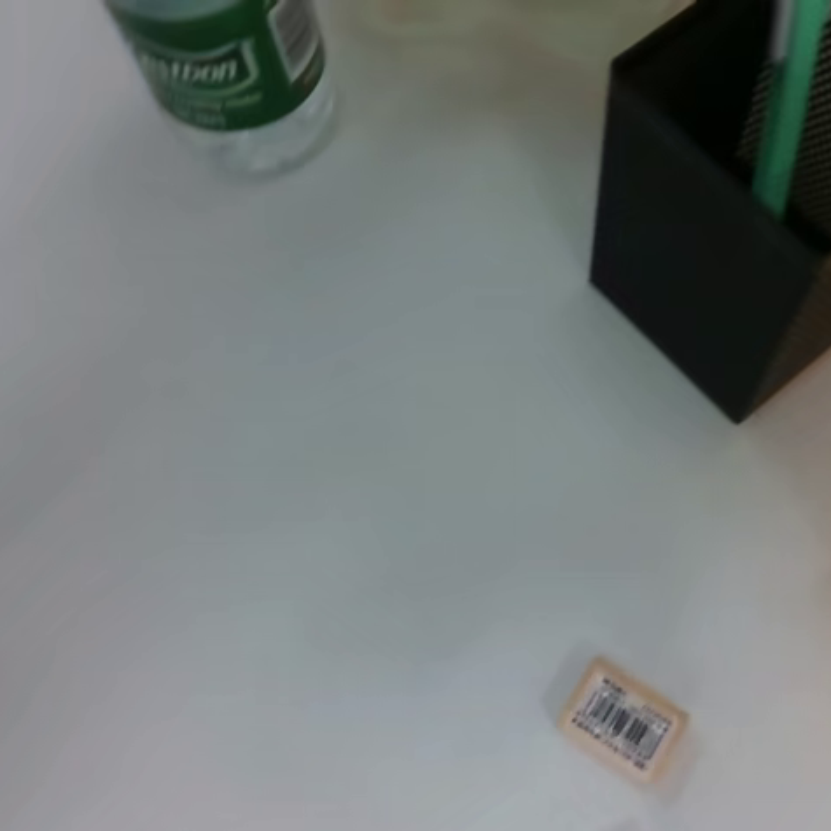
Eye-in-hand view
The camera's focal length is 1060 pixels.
Which way would a fan aimed from the beige eraser at (616,716) at the bottle at (235,69) push the air, right or left as seen by the camera? Answer: left
Splitting the picture with one vertical line so the bottle at (235,69) and the beige eraser at (616,716) land on different sides, which side gets the beige eraser at (616,716): left or right? Answer: right
